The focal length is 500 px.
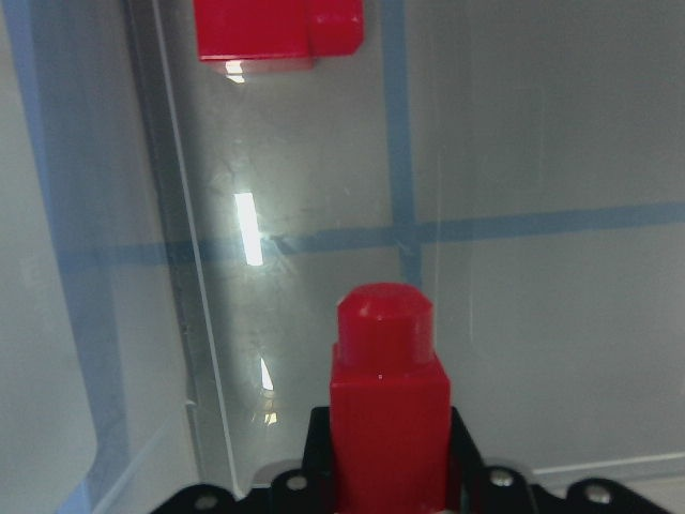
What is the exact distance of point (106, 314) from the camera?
173 mm

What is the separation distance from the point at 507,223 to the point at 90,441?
183 mm

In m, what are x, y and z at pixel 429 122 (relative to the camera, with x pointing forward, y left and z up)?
(0.212, -0.036, 0.058)

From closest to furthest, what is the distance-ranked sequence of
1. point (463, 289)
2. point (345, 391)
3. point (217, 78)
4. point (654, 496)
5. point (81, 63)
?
point (345, 391), point (81, 63), point (217, 78), point (463, 289), point (654, 496)

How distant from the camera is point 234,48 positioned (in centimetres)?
16.7

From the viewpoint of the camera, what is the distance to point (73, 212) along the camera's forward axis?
158mm

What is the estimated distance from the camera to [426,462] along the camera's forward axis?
0.435 feet

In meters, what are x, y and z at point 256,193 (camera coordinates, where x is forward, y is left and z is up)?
(0.216, 0.039, 0.029)

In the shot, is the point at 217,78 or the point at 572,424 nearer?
the point at 217,78

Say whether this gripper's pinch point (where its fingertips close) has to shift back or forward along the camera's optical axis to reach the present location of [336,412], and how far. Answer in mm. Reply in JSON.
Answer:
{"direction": "back", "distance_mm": 27}

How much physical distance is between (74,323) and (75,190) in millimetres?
43

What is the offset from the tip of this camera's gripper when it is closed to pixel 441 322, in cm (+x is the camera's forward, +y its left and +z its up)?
(7.2, -3.2, 2.8)

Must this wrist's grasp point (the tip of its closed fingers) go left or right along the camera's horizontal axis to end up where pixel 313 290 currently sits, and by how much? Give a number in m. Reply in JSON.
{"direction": "left", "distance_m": 0.027}

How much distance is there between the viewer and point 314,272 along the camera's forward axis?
0.224 m

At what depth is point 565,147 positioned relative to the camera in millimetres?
217

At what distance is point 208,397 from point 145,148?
0.384 feet

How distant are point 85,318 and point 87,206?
0.123 ft

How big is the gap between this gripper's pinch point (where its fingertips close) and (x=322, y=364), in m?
0.078

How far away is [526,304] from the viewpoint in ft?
0.760

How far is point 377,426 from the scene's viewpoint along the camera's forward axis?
13.2cm

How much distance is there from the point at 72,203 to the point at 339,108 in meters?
0.109

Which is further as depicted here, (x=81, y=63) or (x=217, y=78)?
(x=217, y=78)

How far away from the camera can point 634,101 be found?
0.701 ft

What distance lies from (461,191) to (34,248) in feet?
0.533

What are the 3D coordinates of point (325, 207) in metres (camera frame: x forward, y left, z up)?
(0.218, 0.009, 0.023)

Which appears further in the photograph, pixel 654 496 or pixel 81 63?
pixel 654 496

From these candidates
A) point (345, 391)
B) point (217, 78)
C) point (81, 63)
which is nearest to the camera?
point (345, 391)
